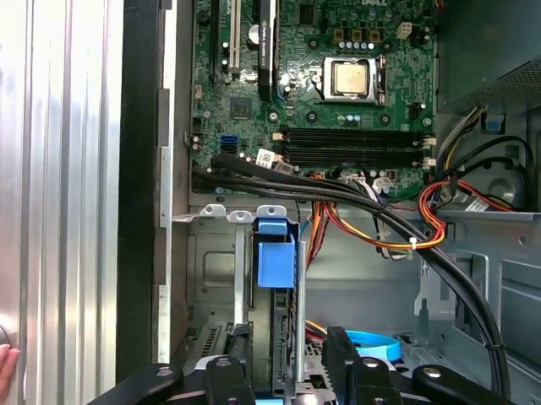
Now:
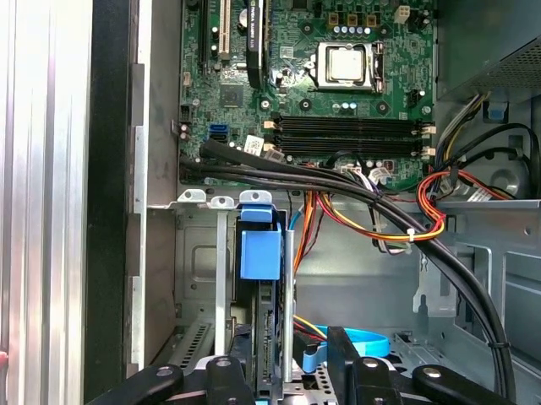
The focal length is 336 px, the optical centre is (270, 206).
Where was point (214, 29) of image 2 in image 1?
[224, 45]
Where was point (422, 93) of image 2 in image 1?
[423, 105]
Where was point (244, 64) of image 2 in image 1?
[253, 77]
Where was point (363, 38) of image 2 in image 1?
[367, 53]
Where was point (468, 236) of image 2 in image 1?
[467, 243]
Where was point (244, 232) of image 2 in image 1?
[261, 244]
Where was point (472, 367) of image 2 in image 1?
[471, 367]
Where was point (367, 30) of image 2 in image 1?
[370, 45]
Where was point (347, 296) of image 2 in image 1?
[351, 299]
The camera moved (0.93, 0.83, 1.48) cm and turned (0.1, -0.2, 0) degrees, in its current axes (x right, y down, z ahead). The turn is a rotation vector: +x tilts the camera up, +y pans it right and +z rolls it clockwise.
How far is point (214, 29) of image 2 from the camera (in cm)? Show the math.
Same point in image 1: (224, 45)
Lens distortion: small
Corrected for the turn = (224, 45) rotated by (-0.1, 0.2, 0) degrees = (225, 46)
Disparity in y = 46 - 29 = 17 px
Pixels from centre = 46 - 206 = -160 px
Depth = (focal length * move down - pixels from centre * move ahead) / disparity = (336 * 0.83 - (-160) * 1.48) / 17 = (278.88 - (-236.8)) / 17 = 515.68 / 17 = 30.3 cm
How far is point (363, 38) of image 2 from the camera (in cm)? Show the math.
Same point in image 1: (367, 53)
Lens distortion: small
Corrected for the turn = (367, 53) rotated by (-0.1, 0.2, 0) degrees = (368, 54)
Disparity in y = 54 - 38 = 16 px
Pixels from centre = 54 - 206 = -152 px
Depth = (focal length * move down - pixels from centre * move ahead) / disparity = (336 * 0.83 - (-152) * 1.48) / 16 = (278.88 - (-224.96)) / 16 = 503.84 / 16 = 31.5 cm
